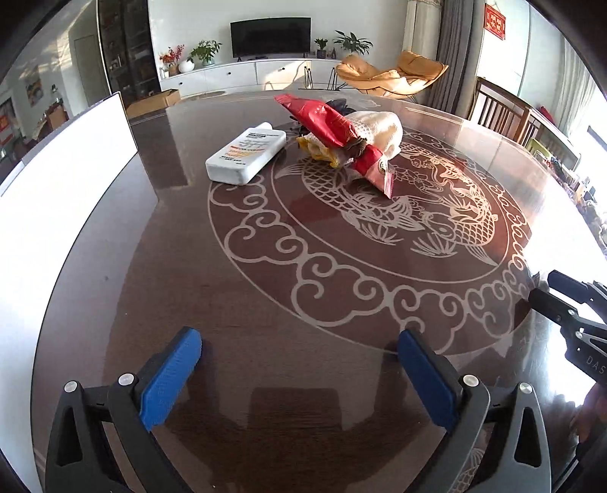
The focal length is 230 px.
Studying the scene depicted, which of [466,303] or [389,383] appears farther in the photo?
[466,303]

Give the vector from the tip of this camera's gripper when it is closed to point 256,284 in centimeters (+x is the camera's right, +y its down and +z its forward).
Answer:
(-2.4, -2.1, 0.8)

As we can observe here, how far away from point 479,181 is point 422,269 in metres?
0.20

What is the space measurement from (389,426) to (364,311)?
0.07 meters

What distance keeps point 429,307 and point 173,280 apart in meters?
0.17

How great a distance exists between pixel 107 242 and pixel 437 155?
0.39 meters

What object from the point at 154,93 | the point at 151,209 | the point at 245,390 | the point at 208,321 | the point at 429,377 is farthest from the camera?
the point at 154,93

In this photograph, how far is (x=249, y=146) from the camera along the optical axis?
0.21 metres

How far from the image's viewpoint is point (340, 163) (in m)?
0.19

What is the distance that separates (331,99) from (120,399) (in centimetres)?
49.7

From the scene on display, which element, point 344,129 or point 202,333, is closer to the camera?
point 202,333

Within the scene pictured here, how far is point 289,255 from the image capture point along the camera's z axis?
0.15 metres

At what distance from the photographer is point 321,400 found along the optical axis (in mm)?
100

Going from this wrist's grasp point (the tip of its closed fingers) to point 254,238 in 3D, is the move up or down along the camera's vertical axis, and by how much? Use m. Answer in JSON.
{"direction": "up", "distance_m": 0.051}

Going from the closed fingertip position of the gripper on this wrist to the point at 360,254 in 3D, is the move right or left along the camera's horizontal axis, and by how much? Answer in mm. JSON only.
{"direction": "right", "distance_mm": 42}

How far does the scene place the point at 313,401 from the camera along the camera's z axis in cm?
10.0

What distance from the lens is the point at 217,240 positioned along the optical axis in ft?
0.52

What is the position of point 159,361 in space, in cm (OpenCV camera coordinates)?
(-5.6, 4.1, 7.7)

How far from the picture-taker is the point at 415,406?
94 millimetres

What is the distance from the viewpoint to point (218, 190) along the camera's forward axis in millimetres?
192

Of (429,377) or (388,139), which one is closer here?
(429,377)

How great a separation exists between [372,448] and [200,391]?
0.09m

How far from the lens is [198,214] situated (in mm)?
174

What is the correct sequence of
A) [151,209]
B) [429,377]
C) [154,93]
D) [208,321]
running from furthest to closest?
[154,93]
[151,209]
[208,321]
[429,377]

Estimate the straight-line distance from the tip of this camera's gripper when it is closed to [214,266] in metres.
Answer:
0.06

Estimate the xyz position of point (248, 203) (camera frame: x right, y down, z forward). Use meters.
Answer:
(-0.039, -0.046, 0.180)

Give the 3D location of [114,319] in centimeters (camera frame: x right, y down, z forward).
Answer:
(-12.5, 3.9, 12.0)
